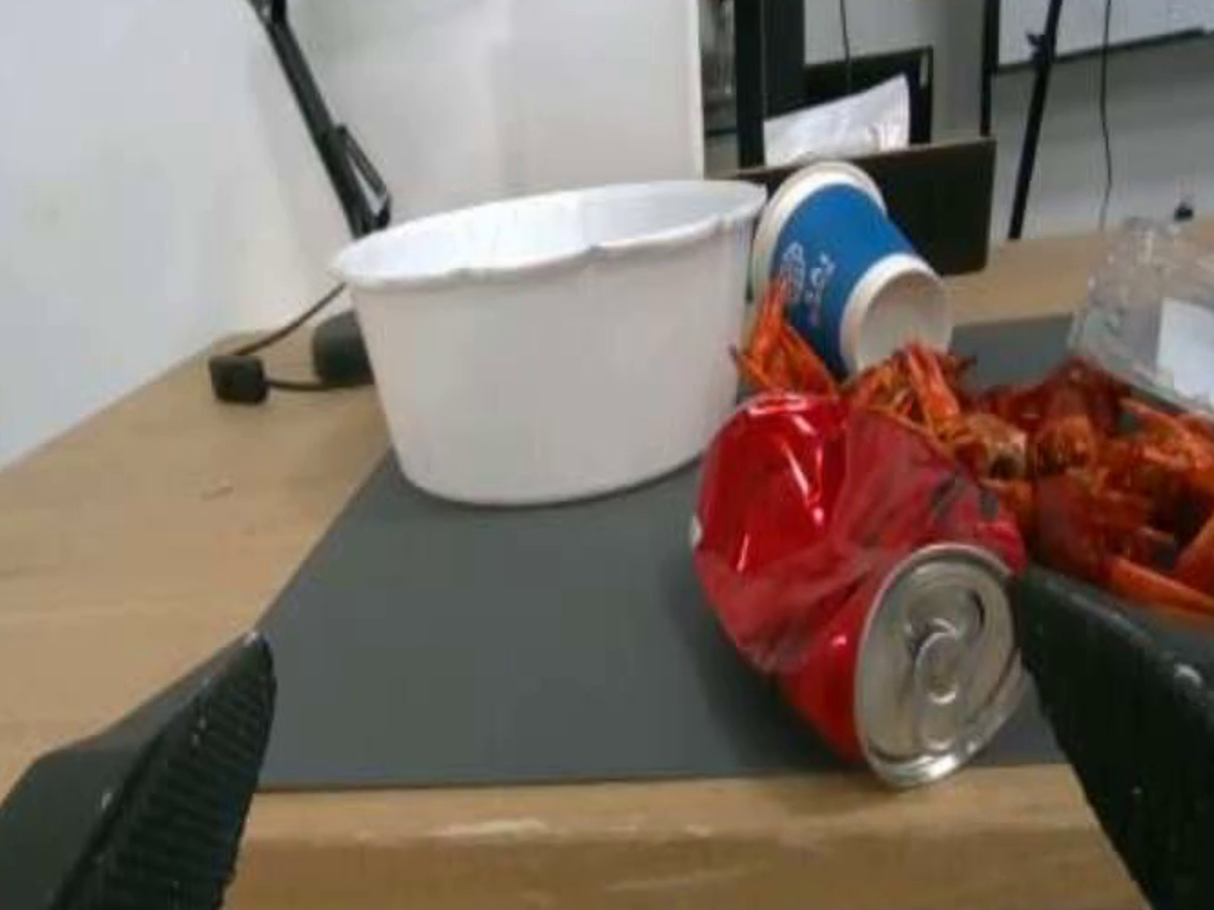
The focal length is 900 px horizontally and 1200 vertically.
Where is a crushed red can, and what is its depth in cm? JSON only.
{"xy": [905, 611], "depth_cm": 22.1}
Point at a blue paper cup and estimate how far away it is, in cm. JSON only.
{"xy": [863, 296], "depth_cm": 45.6}
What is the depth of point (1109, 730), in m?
0.099
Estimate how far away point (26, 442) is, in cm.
98.2
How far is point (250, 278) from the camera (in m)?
0.892
